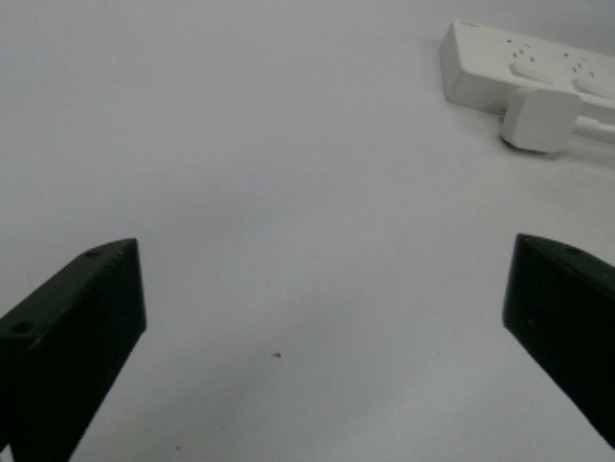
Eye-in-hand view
<question>Estimate the real-world distance between the surface at (293, 81) and the surface at (450, 145).</question>
<answer>Approximately 0.107 m.</answer>
<question>Is the surface at (143, 233) nearer to the point the photo was taken from than the surface at (450, 145)? Yes or no?</question>
<answer>Yes.</answer>
<question>Calculate the distance from the surface at (350, 308) to the surface at (270, 187).</question>
<answer>Approximately 0.073 m.</answer>
<question>How far does the surface at (350, 308) lie from the point of view of this shot?</question>
<answer>Approximately 0.170 m.</answer>
<question>Check which of the surface at (270, 187) and the surface at (62, 295) is farther from the camera.</question>
<answer>The surface at (270, 187).</answer>
